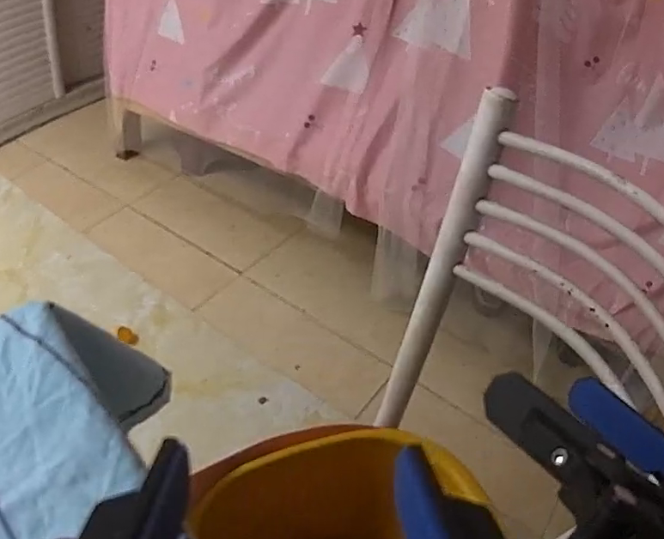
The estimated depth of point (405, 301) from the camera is 141 centimetres.
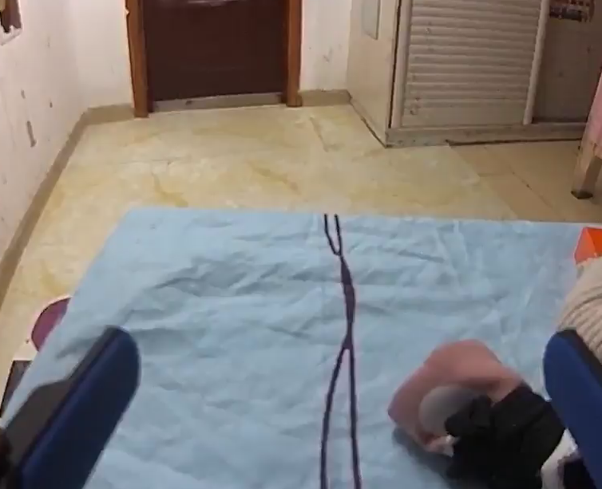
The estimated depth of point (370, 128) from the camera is 236 centimetres.
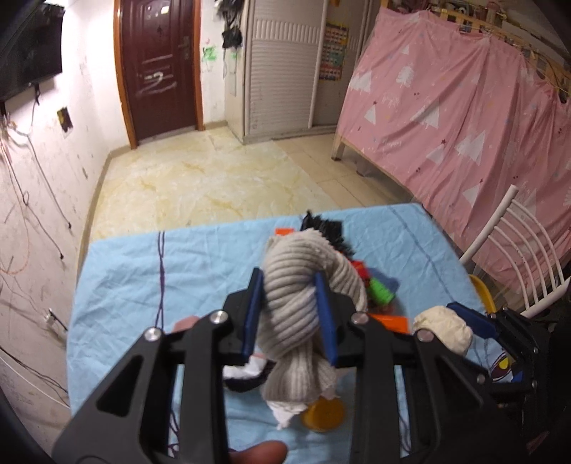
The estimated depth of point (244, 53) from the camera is 138 centimetres.
